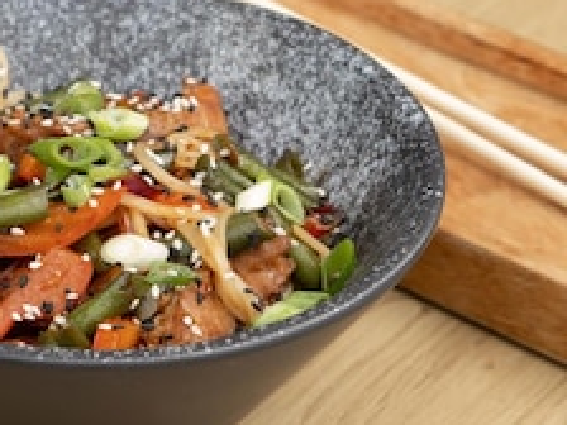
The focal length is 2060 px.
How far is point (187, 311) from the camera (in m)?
0.912
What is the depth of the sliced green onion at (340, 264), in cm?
96.3
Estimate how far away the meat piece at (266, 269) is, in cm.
95.9
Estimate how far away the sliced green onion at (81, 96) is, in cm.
105.4
